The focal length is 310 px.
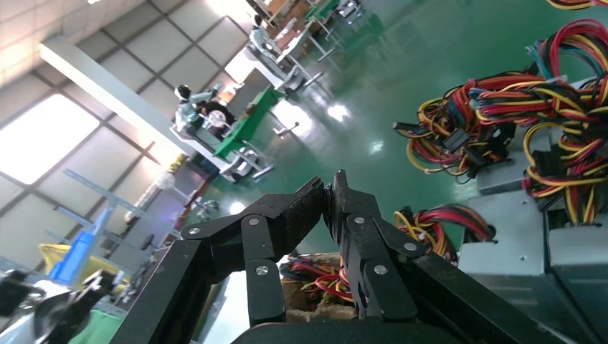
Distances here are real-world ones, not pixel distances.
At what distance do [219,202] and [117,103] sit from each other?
1.91 m

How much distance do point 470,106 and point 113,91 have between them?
4837 mm

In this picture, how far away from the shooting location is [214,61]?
18.294 ft

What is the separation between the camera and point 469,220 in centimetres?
27.4

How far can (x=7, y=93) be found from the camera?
3942 millimetres

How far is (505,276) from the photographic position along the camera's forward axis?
235 millimetres

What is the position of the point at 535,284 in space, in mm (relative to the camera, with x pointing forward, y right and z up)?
(226, 167, -79)

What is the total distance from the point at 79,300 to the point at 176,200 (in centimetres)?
488.4

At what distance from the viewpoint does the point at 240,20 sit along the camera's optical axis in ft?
19.35

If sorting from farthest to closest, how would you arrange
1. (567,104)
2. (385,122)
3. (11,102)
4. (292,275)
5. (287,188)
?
(11,102) > (287,188) > (385,122) > (292,275) > (567,104)

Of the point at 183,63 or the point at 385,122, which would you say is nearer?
the point at 385,122

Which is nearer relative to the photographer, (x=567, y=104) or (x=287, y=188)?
(x=567, y=104)

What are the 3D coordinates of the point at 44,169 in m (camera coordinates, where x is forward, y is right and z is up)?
(4.033, -3.408, 0.079)

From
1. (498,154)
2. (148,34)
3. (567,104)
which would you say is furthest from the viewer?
(148,34)

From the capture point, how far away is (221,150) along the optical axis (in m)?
3.67

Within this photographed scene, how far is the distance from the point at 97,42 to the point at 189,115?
87.82 inches

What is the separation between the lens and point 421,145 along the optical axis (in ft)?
1.19

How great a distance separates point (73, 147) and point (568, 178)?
17.318 feet

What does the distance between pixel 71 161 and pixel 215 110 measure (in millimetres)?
2159

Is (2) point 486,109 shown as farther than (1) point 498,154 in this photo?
No

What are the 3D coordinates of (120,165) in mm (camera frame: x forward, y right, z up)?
(4573, -2731, 152)

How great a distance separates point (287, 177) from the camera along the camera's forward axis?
3.32m

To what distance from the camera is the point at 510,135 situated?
0.956 ft
